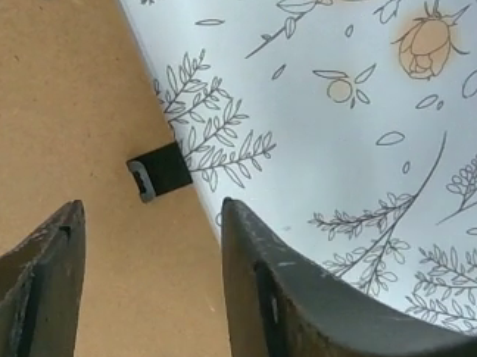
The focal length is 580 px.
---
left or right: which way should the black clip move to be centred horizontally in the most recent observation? right
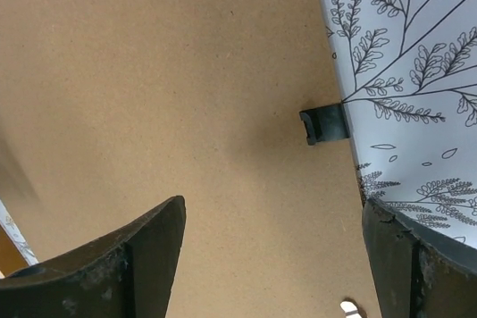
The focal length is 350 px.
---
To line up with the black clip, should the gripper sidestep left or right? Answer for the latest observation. right
